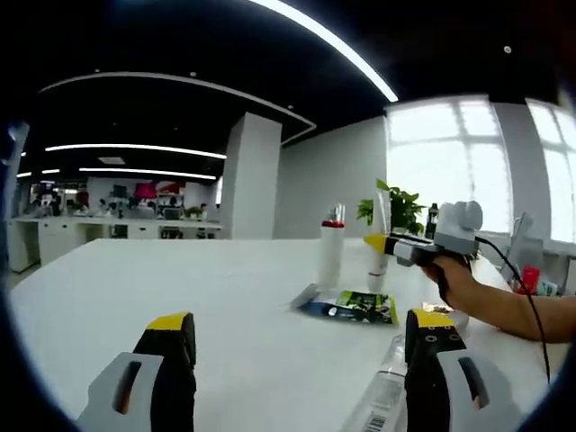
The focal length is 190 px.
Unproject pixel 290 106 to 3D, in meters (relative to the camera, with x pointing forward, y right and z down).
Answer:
(2.535, -0.093, -1.865)

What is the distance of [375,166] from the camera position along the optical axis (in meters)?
2.396

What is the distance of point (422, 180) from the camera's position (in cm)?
187.7

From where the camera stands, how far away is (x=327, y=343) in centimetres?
17.3

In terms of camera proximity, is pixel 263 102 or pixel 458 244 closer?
pixel 458 244

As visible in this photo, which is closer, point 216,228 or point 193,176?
point 216,228

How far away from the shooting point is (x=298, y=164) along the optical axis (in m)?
3.775

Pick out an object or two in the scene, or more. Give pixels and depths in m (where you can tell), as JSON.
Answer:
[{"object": "red collar", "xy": [332, 223], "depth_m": 0.357}, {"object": "table", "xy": [180, 296], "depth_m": 0.238}, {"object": "barcode label", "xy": [382, 396]}]

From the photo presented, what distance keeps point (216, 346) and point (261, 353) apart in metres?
0.046

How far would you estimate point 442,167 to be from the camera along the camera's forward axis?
1.661 metres

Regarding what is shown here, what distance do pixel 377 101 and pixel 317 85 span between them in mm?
933

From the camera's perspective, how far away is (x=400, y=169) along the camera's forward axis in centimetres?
211.8

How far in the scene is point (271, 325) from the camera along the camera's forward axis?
20.5 centimetres

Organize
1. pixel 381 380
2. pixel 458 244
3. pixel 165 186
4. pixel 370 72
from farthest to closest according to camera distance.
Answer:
pixel 165 186, pixel 370 72, pixel 458 244, pixel 381 380

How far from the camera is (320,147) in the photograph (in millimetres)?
3290

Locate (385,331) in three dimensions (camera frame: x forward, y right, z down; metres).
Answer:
(0.190, 0.110, 0.129)

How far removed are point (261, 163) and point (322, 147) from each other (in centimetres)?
121.0

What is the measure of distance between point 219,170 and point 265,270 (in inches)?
198.77
